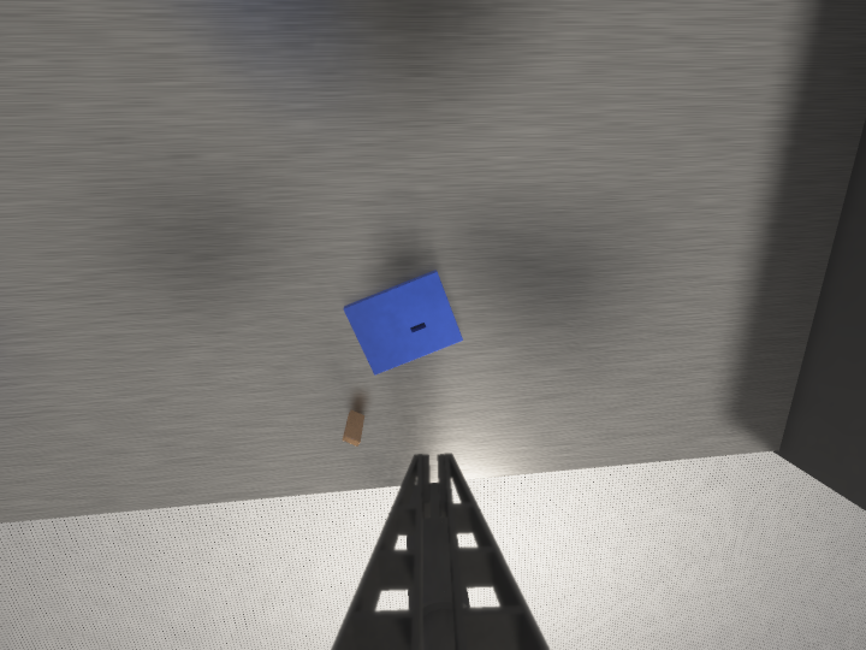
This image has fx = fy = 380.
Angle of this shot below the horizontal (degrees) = 73°
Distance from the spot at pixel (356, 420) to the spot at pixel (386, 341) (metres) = 0.100 m
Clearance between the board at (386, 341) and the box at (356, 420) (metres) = 0.056 m
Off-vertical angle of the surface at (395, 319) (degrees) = 90°
